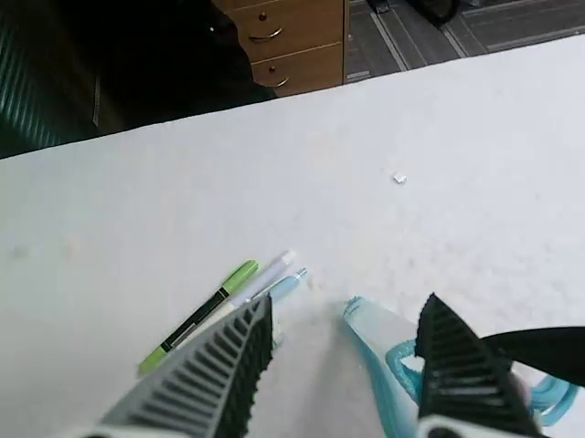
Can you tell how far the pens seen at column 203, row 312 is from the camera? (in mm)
387 millimeters.
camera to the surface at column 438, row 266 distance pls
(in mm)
400 millimeters.
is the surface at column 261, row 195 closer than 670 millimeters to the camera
Yep.
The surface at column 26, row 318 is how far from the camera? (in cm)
42.2 centimeters.
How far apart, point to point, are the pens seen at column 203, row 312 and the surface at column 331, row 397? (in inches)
5.4 inches.
